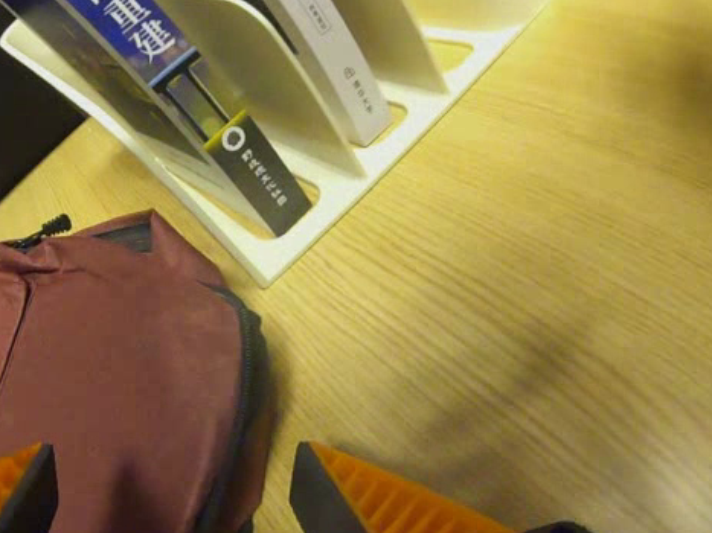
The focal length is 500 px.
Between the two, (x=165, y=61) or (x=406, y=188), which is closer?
(x=165, y=61)

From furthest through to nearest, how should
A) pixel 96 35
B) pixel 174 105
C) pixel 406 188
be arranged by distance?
1. pixel 406 188
2. pixel 174 105
3. pixel 96 35

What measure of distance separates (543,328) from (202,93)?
18.2 centimetres

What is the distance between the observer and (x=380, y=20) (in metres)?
0.249

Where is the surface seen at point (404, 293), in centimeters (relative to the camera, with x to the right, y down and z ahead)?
(2.2, 1.3, 21.7)

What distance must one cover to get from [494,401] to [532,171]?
12.4 cm

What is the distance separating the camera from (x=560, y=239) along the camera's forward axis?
0.204m

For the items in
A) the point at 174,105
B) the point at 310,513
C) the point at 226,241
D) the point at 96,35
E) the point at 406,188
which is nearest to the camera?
the point at 310,513

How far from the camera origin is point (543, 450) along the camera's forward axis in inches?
6.23

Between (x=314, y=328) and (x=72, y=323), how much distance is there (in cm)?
12.5

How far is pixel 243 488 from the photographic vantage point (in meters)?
0.167

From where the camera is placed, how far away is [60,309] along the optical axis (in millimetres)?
225

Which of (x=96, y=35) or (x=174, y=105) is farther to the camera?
(x=174, y=105)

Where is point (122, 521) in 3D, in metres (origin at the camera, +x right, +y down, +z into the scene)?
(-0.078, 0.113, 0.147)

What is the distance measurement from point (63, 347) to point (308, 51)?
0.218 m

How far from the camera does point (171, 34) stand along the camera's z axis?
17.4cm

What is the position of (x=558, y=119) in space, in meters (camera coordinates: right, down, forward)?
(0.118, -0.084, 0.240)

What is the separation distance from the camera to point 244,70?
23.2 cm

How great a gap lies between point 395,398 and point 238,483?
0.071 m

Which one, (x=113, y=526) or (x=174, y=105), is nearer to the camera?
(x=113, y=526)

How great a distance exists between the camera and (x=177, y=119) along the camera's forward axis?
0.644 feet

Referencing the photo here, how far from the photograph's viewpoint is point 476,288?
0.677ft

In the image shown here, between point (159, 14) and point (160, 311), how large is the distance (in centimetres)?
14.8
